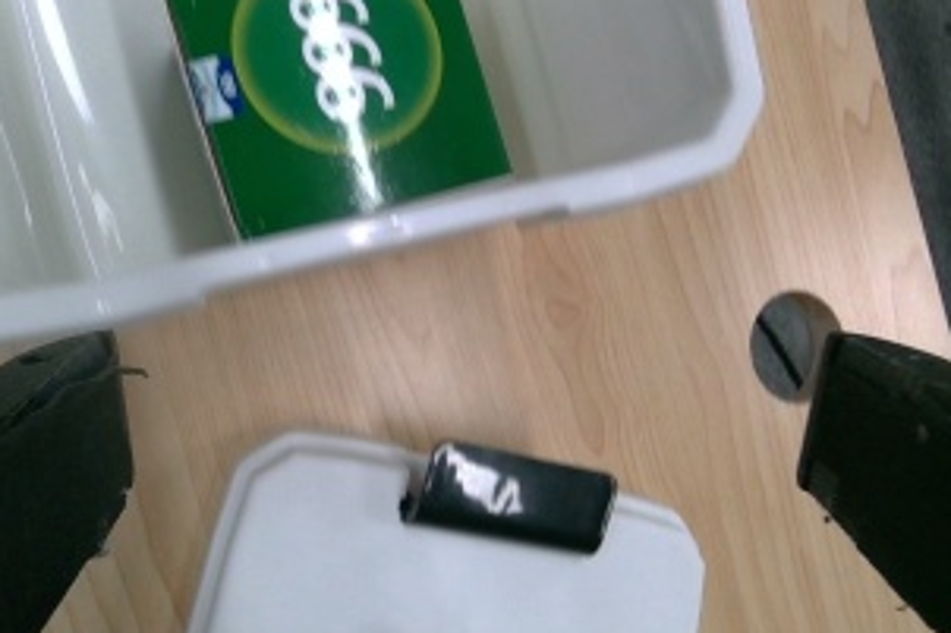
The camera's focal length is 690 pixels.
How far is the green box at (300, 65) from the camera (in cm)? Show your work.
Real size ≈ 7.0 cm
Edges: (198, 95), (464, 18)
Apparent size = √((464 - 198)² + (95 - 18)²) = 277 px
Depth = focal length · real size / apparent size = 690 · 7.0 / 277 = 17.4 cm
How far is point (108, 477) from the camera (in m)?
0.083
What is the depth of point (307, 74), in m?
0.167
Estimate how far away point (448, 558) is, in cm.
22.8
